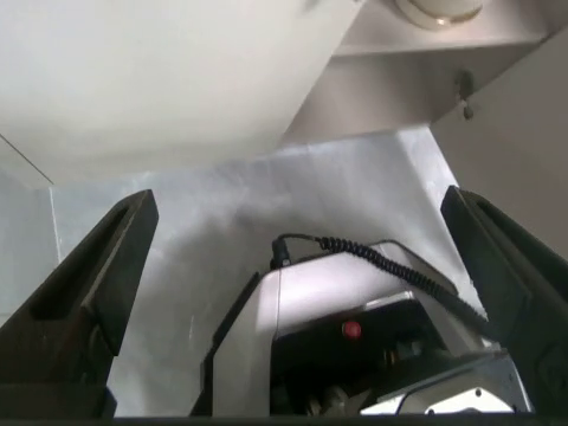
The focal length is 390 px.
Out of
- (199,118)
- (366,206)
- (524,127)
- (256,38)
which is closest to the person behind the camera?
(256,38)

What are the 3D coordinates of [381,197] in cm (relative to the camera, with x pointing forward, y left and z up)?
(91.3, -22.9, 3.8)

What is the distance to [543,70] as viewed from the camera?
0.602 meters

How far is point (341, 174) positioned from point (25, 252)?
0.631 meters

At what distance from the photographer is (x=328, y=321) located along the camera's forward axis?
0.591 meters

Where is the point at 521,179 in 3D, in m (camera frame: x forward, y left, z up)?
(0.698, -0.426, 0.061)

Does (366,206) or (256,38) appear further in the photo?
(366,206)

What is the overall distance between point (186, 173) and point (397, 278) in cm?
46.1

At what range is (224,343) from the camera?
1.809ft

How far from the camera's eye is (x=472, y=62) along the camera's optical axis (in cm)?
72.2

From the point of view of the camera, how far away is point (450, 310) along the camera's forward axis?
67.5cm

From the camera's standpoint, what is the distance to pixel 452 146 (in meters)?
0.815

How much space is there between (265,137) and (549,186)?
0.485 m

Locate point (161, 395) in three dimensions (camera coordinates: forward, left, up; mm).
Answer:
(723, 235, -350)

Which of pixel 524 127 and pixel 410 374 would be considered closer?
pixel 410 374

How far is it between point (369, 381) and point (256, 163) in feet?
1.661

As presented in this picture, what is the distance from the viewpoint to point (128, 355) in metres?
0.709

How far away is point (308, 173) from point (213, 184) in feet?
0.698

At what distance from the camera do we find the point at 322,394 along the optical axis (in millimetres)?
560

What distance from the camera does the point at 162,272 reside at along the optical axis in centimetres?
75.4

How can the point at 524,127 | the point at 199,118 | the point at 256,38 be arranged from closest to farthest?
the point at 256,38, the point at 199,118, the point at 524,127

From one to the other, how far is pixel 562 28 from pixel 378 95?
32.0cm
